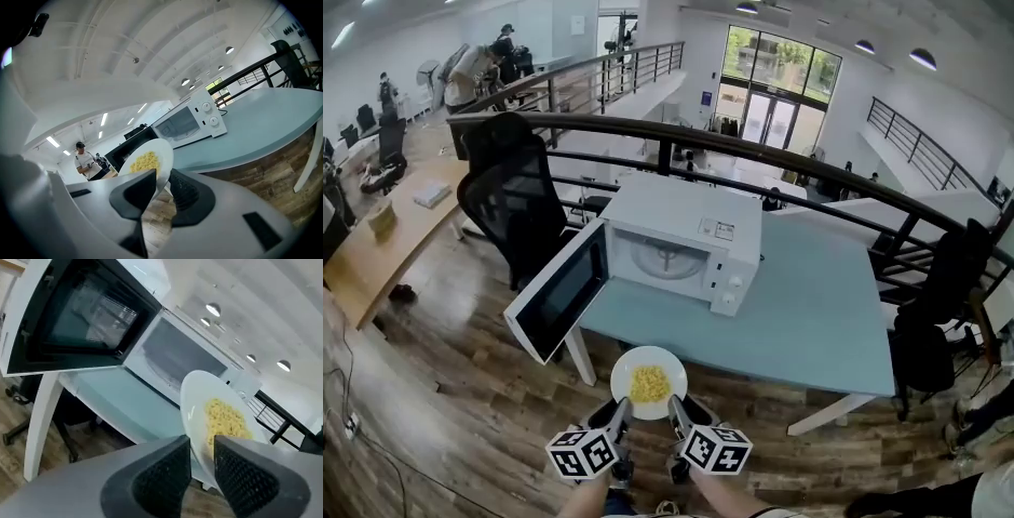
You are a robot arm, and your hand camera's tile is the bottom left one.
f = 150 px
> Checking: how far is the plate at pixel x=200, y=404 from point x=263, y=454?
Around 77 mm.
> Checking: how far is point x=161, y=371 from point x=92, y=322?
Around 319 mm.
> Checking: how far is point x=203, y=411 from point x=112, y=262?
Around 267 mm.
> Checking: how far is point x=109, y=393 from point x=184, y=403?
Around 306 mm.
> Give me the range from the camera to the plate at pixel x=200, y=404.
Roughly 143 mm.
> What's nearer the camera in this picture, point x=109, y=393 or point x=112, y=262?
The closer one is point x=112, y=262.
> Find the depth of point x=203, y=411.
140 mm or so.
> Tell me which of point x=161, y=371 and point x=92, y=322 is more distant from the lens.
Point x=161, y=371 is the farther one.
